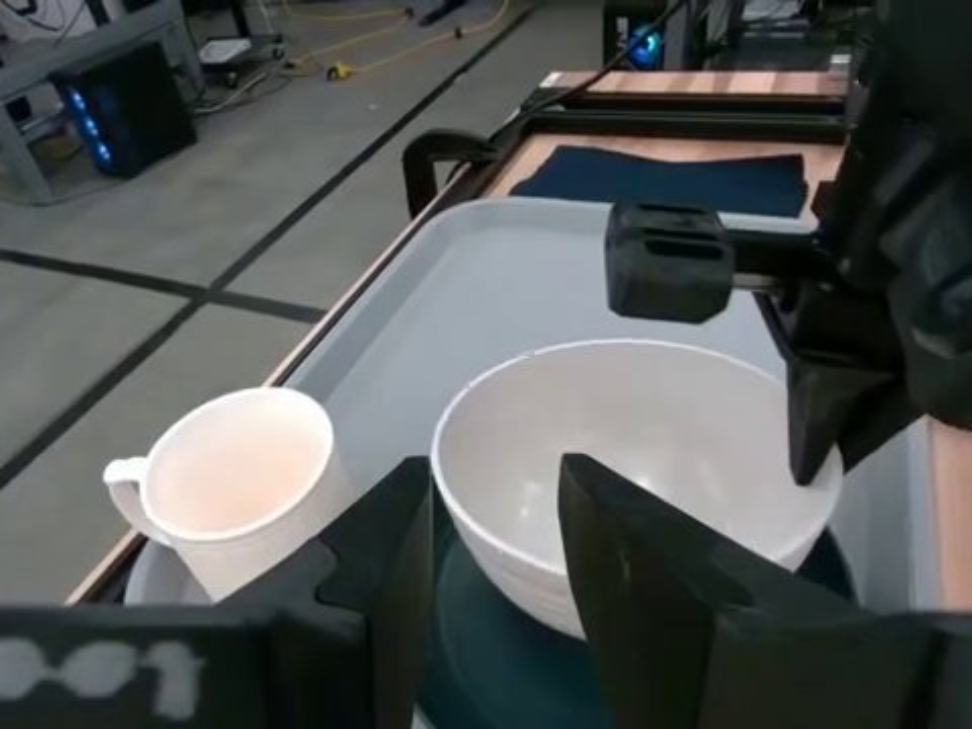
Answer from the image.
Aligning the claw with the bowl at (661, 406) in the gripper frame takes 86 mm to the right and 57 mm down.
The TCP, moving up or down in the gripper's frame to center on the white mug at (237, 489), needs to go 103 mm down.
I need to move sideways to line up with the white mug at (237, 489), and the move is 107 mm to the left.
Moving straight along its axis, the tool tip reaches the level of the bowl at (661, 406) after 169 mm.
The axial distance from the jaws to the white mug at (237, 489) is 175 mm.
